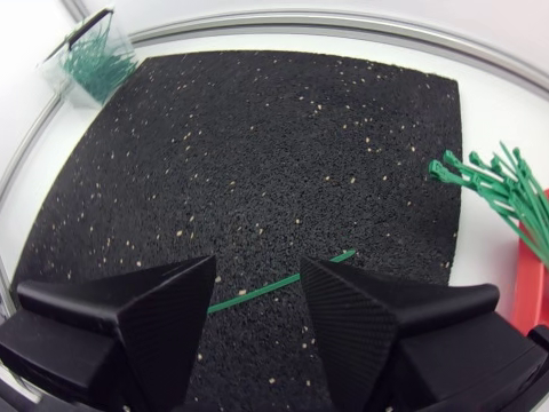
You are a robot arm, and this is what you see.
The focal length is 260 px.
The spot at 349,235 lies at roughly 9 in from the camera.
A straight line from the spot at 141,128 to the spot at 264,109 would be 8 in long.
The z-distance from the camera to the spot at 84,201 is 12 in.
